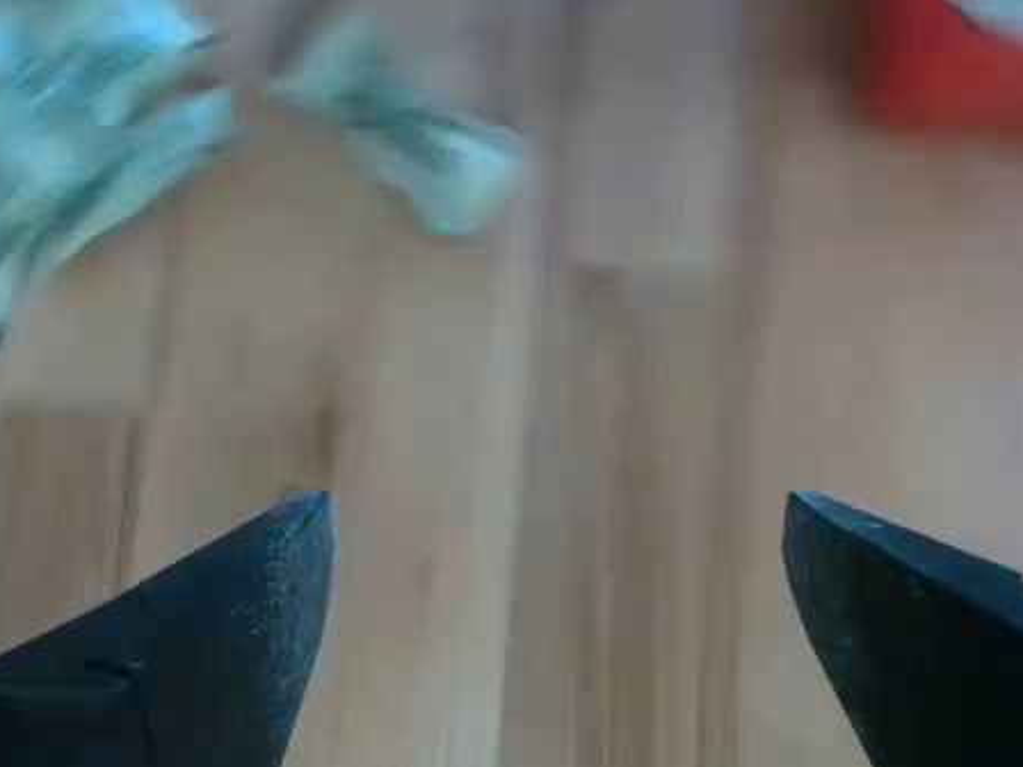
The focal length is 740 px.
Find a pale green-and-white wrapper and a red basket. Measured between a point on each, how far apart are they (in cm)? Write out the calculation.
Pale green-and-white wrapper: pixel (437, 154), depth ≈ 17.8 cm
Red basket: pixel (960, 78), depth ≈ 15.6 cm
Gap across the image ≈ 11.3 cm
Depth gap = 17.8 - 15.6 = 2.2 cm
Total distance = sqrt(gap across the image^2 + depth gap^2) = sqrt(11.3^2 + 2.2^2) = 11.5 cm
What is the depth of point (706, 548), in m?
0.169
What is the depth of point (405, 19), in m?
0.191
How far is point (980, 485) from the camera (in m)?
0.167
